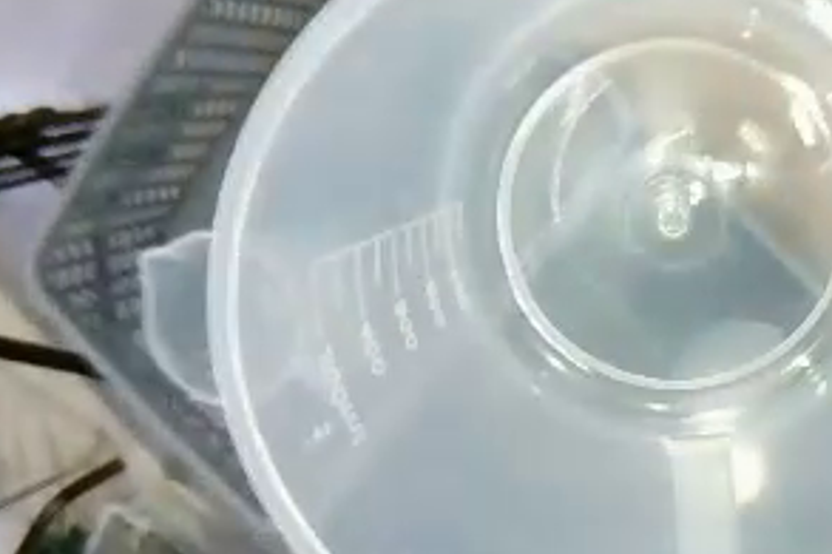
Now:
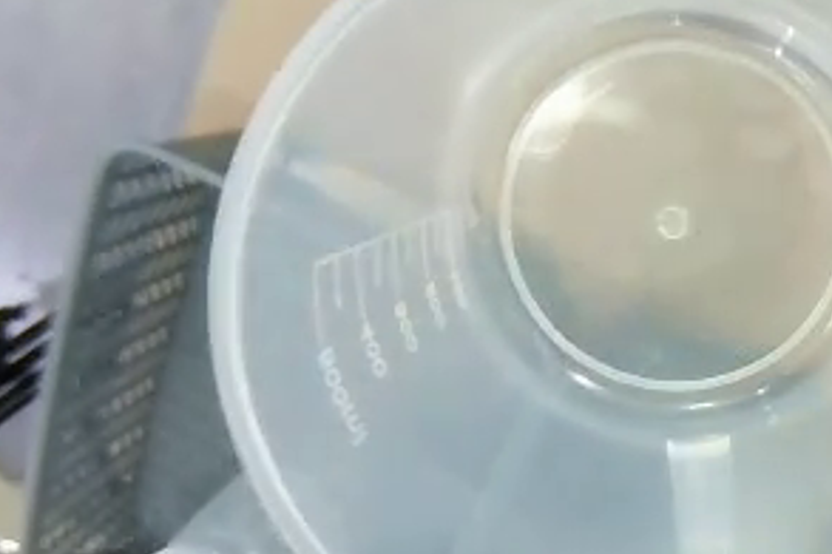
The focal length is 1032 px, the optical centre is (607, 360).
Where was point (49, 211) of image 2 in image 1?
[123, 31]
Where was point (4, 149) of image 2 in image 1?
out of view
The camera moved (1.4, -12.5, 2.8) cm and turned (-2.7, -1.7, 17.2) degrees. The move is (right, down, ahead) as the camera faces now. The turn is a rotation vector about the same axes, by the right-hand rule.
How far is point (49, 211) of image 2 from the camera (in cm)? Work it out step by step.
Same point in image 1: (123, 31)
Lens distortion: too large to triangulate
Estimated depth ~ 155.6 cm
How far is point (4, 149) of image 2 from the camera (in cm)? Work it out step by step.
Same point in image 1: out of view, so can't triangulate
Estimated depth ~ 152.6 cm
